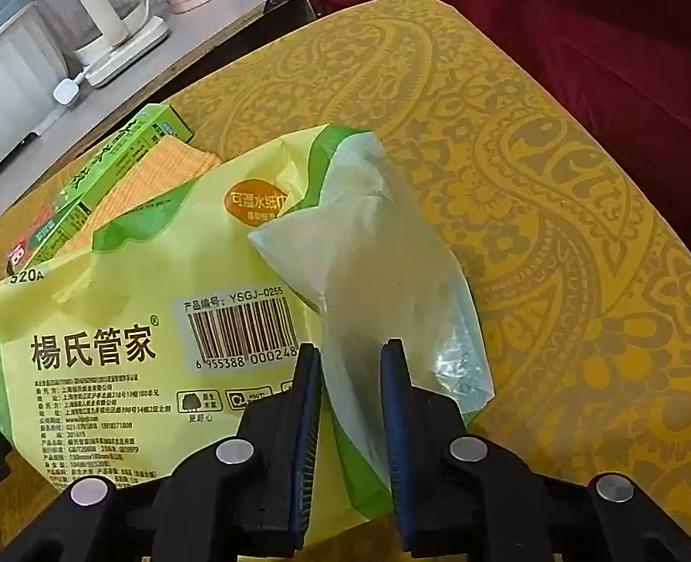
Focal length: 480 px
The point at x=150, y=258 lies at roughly 12.3 cm from the camera.
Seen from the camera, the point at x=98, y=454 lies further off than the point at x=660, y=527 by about 7.4 cm.
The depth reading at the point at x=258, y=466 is 7.9 cm.
